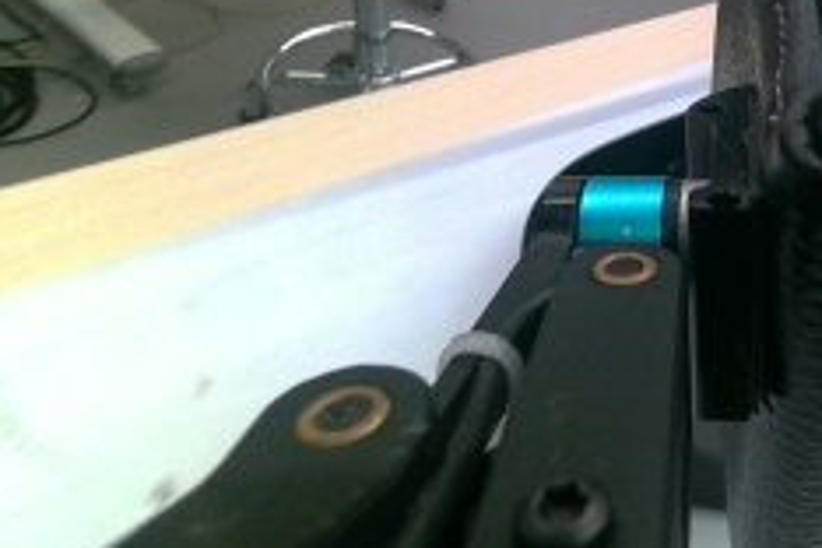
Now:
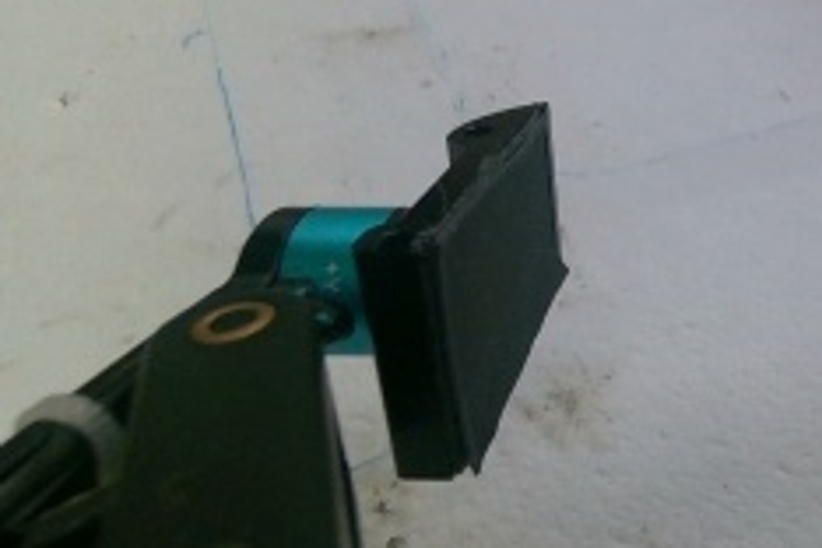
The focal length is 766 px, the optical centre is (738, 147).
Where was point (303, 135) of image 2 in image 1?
out of view
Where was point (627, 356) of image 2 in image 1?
out of view
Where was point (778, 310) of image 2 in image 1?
out of view
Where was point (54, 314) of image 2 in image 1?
out of view
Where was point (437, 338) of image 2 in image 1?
on the gripper
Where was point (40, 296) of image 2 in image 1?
out of view
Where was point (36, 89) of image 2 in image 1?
out of view
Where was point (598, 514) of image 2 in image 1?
out of view
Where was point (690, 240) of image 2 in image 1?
out of view
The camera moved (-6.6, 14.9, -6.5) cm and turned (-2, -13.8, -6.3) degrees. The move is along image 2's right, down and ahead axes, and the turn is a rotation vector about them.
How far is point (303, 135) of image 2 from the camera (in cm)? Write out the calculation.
Match in image 1: out of view, so can't triangulate
Depth ≈ 19.2 cm
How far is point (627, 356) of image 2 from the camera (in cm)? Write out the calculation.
Match in image 1: out of view, so can't triangulate
Depth ≈ 16.1 cm
